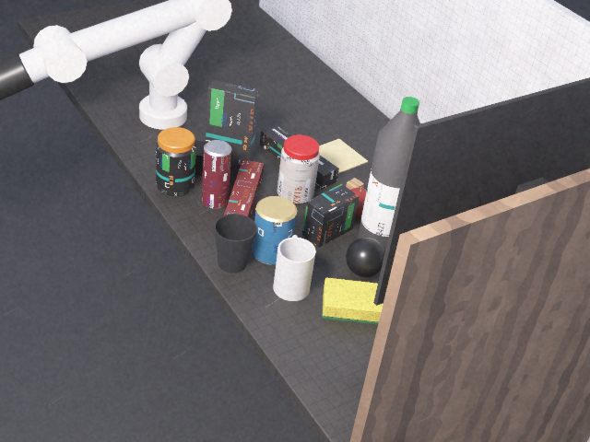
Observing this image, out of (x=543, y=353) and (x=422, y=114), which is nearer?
(x=543, y=353)

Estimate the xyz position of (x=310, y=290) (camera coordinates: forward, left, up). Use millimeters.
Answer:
(1557, -27, -125)

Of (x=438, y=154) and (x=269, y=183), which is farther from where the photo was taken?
(x=269, y=183)

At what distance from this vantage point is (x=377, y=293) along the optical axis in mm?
1370

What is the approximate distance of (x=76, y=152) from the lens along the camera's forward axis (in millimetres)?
3054

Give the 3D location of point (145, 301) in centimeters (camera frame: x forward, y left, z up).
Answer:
(253.3, 43.7, -23.5)

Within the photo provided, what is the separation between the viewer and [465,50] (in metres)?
1.89

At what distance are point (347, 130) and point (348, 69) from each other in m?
0.38

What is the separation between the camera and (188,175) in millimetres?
1697

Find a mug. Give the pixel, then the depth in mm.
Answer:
(292, 273), 1489 mm

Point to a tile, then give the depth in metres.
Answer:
(341, 155), 1.889 metres

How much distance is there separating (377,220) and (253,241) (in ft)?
0.80

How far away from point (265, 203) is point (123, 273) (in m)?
1.17

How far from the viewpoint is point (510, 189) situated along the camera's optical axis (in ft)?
4.55

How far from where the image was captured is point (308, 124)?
6.473ft

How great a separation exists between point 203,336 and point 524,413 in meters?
1.17

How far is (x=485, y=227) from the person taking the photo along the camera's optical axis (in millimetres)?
1041

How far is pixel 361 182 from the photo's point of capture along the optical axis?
1.78 meters

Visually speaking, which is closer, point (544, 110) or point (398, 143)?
point (544, 110)
